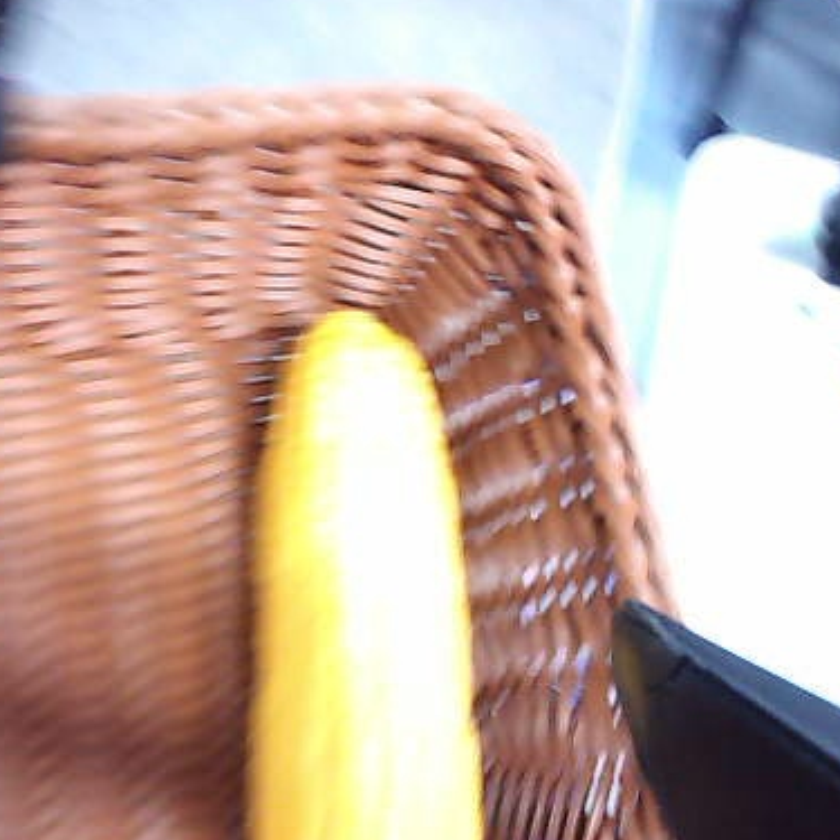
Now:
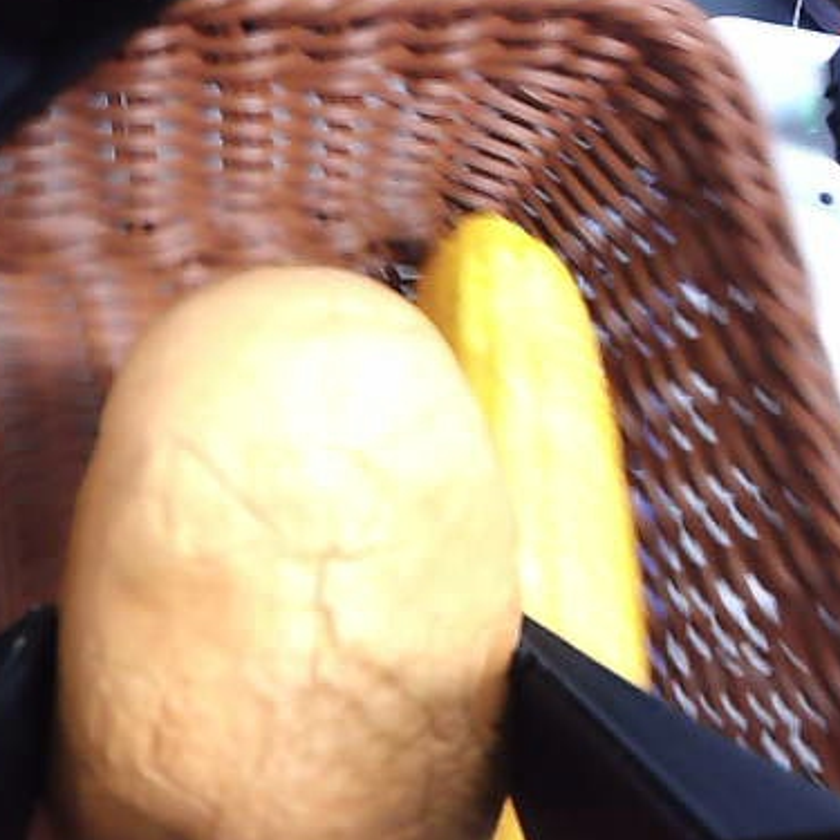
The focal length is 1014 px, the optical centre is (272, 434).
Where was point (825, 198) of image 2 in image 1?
[805, 310]
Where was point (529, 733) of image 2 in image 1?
on the gripper
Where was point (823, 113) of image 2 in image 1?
[821, 238]
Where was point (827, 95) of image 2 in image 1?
[828, 224]
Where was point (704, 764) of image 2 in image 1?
on the gripper
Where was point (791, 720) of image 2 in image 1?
hidden
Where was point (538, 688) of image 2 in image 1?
on the gripper
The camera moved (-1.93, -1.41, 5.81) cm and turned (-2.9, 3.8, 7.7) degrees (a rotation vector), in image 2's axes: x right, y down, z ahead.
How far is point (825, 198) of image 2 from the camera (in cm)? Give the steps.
In image 1: (805, 310)
Lens distortion: small
Without the rotation = (805, 310) rotated by (2.9, -3.8, -7.7) degrees = (702, 198)
Shift in x = 702 - 825 = -123 px
Pixels from centre = 702 - 272 = 430 px
Depth = (focal length · move right - pixels from centre · move ahead) / shift = (1014 · (-1.93) - 430 · 5.81) / (-123) = (-1957.02 - 2498.3) / (-123) = -4455.32 / (-123) = 36.2 cm
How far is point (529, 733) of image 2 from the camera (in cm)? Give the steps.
In image 1: it moves with the camera, so can't triangulate
Depth ≈ 11.4 cm
